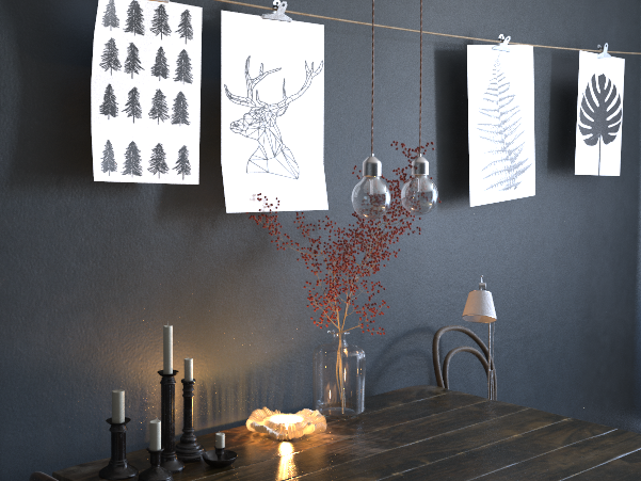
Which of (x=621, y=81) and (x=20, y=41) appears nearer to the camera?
(x=20, y=41)

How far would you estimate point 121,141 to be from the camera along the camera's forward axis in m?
2.74

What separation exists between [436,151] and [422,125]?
14cm

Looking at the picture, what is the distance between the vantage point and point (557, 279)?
15.0 feet

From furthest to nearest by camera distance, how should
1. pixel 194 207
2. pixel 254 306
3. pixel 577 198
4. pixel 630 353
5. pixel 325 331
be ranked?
pixel 630 353 → pixel 577 198 → pixel 325 331 → pixel 254 306 → pixel 194 207

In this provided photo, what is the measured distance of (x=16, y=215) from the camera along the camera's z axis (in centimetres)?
263

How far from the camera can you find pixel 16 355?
8.74ft

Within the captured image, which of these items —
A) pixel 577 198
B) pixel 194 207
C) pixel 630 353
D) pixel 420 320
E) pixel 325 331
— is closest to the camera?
pixel 194 207

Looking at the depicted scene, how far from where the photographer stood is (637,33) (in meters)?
4.96

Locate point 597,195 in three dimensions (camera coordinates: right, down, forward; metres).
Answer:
(1.37, -0.22, 4.79)

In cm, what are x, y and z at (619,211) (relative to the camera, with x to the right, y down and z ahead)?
(152, -15, 494)

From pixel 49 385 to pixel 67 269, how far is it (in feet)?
1.13

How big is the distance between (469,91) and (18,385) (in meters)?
2.16

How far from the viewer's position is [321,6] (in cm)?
340

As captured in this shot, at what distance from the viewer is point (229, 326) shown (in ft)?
10.5

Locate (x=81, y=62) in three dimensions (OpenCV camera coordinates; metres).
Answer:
(-0.71, -0.53, 2.74)

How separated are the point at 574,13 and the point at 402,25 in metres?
1.24

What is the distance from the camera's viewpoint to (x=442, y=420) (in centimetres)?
321

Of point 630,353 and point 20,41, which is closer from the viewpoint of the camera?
point 20,41

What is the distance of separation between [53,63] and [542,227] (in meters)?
2.58

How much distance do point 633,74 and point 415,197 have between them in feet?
8.57

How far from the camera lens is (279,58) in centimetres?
315

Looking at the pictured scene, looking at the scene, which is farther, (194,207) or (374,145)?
(374,145)
